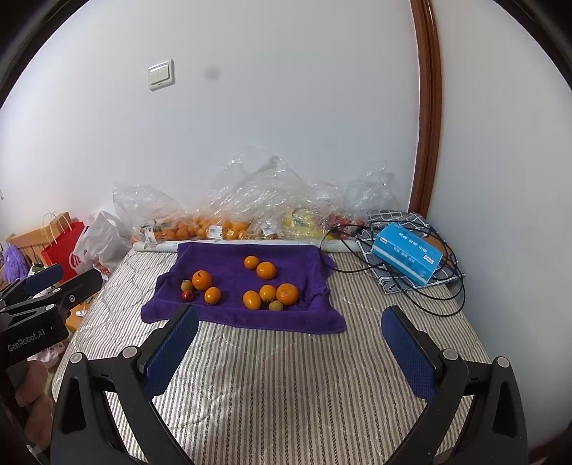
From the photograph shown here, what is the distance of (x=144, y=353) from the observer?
64 millimetres

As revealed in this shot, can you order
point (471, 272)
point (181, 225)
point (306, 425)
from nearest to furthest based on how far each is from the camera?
point (306, 425)
point (471, 272)
point (181, 225)

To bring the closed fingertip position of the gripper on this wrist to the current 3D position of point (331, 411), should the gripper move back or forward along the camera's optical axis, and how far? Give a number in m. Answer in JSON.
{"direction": "forward", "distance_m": 0.115}

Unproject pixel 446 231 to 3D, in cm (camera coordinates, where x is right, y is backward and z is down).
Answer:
(46.5, -53.6, -3.7)

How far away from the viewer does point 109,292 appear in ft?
1.414

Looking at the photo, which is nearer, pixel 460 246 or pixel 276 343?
pixel 276 343

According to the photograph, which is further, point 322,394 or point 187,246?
point 187,246

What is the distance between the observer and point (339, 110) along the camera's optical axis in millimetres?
524

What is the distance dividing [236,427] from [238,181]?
57.4 cm

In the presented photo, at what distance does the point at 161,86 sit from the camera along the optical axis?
1.450ft

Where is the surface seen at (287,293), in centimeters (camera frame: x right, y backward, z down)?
(-0.6, -40.1, 9.2)

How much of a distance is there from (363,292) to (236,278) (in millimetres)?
280

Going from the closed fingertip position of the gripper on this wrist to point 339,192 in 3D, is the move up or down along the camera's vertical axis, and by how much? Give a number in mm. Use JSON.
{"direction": "up", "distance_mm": 171}

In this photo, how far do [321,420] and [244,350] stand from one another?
0.173 metres

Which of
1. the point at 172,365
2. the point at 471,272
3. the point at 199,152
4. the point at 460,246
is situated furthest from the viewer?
the point at 199,152

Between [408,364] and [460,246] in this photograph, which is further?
[460,246]

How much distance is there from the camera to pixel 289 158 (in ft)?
1.968

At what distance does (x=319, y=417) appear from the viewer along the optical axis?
0.238 m

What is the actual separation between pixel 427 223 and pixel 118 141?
105.5cm

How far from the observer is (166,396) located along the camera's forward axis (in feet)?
0.809

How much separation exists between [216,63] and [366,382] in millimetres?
796

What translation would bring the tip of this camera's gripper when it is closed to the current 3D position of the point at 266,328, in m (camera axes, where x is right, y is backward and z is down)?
(-0.043, -0.238, 0.112)

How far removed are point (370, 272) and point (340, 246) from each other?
0.329 feet

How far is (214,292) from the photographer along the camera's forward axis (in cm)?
40.9

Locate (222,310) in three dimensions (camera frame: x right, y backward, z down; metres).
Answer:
(-0.119, -0.362, 0.118)

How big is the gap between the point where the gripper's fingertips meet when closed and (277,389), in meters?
0.234

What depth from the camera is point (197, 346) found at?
339 mm
